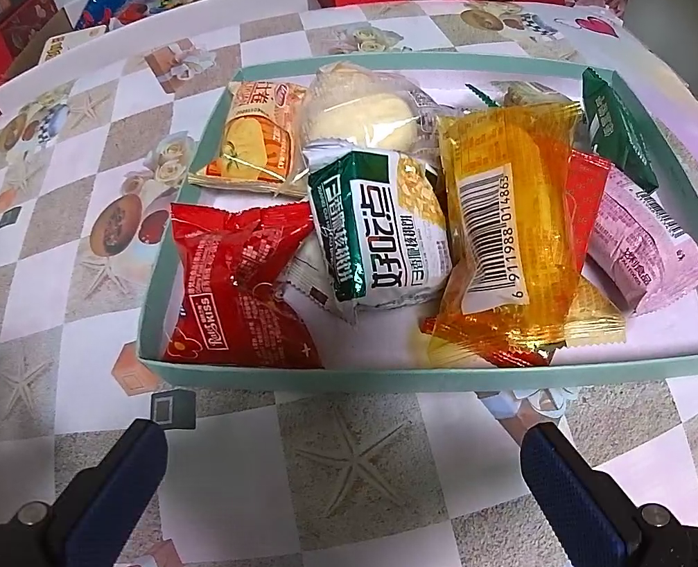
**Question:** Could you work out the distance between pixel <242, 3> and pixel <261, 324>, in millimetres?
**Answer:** 391 millimetres.

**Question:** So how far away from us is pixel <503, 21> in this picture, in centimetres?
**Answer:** 35.3 centimetres.

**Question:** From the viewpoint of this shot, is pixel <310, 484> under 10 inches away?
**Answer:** Yes.

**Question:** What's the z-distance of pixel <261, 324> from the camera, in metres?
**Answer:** 0.163 metres.

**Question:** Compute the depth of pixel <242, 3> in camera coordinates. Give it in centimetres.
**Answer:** 37.7 centimetres.

